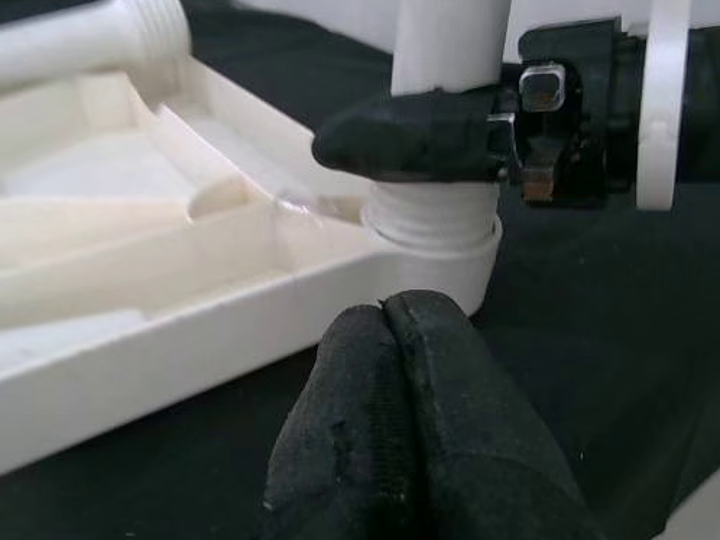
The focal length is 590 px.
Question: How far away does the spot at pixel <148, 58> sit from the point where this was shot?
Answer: 394 millimeters

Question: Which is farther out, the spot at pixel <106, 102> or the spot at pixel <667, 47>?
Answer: The spot at pixel <106, 102>

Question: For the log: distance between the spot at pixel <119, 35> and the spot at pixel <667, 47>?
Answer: 326 millimeters

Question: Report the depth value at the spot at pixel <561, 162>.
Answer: 197 millimeters

